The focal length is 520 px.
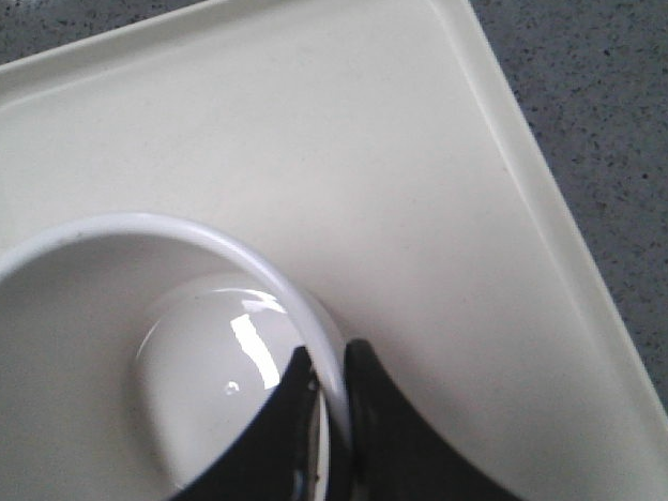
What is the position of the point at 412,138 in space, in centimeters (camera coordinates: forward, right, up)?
(21.0, 3.2, 4.5)

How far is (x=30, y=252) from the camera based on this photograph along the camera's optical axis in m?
0.116

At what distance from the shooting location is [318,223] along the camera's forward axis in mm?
203

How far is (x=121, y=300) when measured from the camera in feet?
0.499

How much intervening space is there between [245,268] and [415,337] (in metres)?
0.095

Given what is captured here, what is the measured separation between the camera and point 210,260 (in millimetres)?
151

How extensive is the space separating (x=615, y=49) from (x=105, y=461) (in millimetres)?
242

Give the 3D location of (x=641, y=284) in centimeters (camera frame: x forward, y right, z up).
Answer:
(20.3, 11.8, -1.3)

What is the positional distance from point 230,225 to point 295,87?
0.205ft

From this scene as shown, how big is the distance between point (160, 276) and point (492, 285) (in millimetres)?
121

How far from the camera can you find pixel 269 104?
8.30 inches

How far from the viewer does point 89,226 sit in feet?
0.380

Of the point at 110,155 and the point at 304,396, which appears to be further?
the point at 110,155

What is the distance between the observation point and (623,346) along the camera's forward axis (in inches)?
7.75

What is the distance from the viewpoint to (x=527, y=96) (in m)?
0.214

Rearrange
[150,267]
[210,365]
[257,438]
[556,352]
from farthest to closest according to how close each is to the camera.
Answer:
[556,352] → [210,365] → [150,267] → [257,438]

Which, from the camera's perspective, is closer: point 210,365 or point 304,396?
point 304,396

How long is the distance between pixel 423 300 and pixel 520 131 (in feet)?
0.260

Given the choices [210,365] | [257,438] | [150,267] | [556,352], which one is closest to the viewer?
[257,438]

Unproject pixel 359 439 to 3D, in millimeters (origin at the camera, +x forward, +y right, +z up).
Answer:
(88, 4, -32)

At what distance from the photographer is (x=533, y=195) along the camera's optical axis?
20.6 centimetres

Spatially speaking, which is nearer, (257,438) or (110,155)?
(257,438)

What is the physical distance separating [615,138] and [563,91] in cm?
2.8
